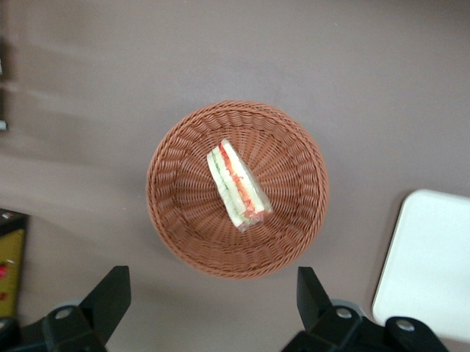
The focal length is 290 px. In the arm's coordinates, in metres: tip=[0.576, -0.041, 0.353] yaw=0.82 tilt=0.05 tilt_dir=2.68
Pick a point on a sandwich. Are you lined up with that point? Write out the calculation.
Sandwich: pixel (236, 184)
Going straight down, the gripper lands at: (230, 196)
Gap right in the image: about 0.009 m
Gap up in the image: about 0.017 m
Image right, in the arm's axes = (cos(yaw), sin(yaw)) = (cos(0.82), sin(0.82)) = (0.682, 0.731)
Image up, in the arm's axes = (-sin(yaw), cos(yaw)) = (-0.731, 0.682)
Move = gap right * image right + gap up * image up = 0.009 * (0.682, 0.731) + 0.017 * (-0.731, 0.682) = (-0.006, 0.018) m
Goal = tip + move = (0.576, -0.041) + (-0.006, 0.018) = (0.570, -0.023) m
Length of the move = sqrt((-0.006)^2 + 0.018^2) = 0.019 m
Lined up (within 0.02 m)? 0.019 < 0.02, so yes
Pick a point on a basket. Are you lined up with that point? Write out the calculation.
Basket: pixel (167, 221)
Going straight down, the gripper lands at: (230, 196)
Gap right in the image: about -0.109 m
Gap up in the image: about -0.053 m
Image right, in the arm's axes = (cos(yaw), sin(yaw)) = (cos(0.82), sin(0.82)) = (0.682, 0.731)
Image up, in the arm's axes = (-sin(yaw), cos(yaw)) = (-0.731, 0.682)
Move = gap right * image right + gap up * image up = -0.109 * (0.682, 0.731) + (-0.053) * (-0.731, 0.682) = (-0.036, -0.116) m
Goal = tip + move = (0.576, -0.041) + (-0.036, -0.116) = (0.540, -0.157) m
Length of the move = sqrt((-0.036)^2 + (-0.116)^2) = 0.121 m
Lined up (within 0.02 m)? 0.121 >= 0.02, so no
